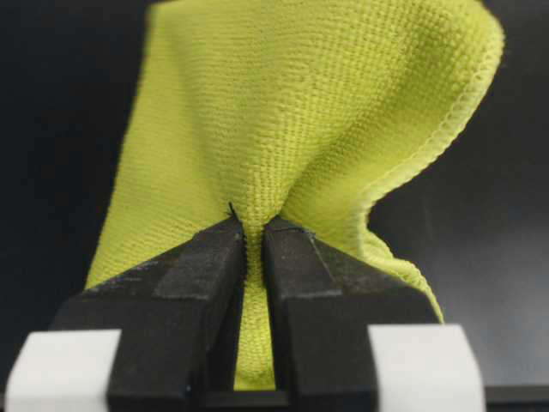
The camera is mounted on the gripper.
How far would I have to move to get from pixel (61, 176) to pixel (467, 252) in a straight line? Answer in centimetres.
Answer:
Approximately 18.9 cm.
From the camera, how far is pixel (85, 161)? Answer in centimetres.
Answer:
24.5 cm.
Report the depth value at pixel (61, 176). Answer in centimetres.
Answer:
I'd say 24.8 cm.
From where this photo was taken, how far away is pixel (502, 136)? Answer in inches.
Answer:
Somewhere near 9.4 in.
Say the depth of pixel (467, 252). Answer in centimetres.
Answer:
Maybe 25.0 cm.
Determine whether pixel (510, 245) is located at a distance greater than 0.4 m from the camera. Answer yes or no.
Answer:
No.
